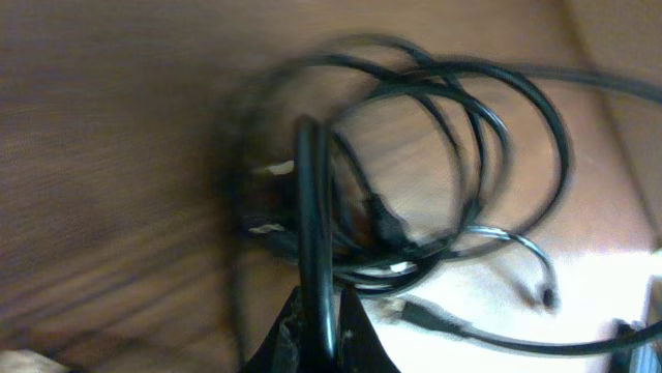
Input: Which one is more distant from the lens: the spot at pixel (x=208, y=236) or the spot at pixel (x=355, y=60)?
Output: spot at pixel (x=355, y=60)
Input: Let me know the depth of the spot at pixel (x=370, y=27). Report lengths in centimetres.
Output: 24.7
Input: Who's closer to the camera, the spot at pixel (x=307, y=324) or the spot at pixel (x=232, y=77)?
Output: spot at pixel (x=307, y=324)
